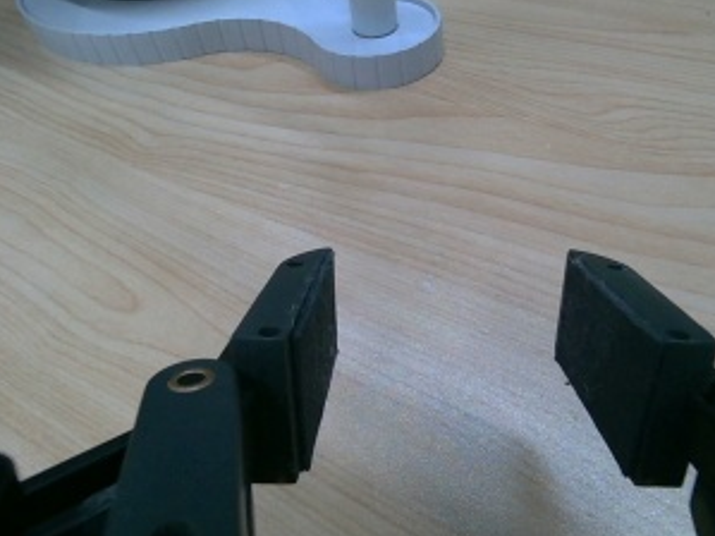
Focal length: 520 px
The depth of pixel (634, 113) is 19.0 cm.
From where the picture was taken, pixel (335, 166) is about 19.1 cm away.
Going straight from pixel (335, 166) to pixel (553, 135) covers 8.1 cm.
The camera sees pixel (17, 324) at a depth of 16.1 cm.
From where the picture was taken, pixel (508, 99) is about 20.5 cm away.
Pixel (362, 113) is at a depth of 21.0 cm.
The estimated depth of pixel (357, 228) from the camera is 16.9 cm.
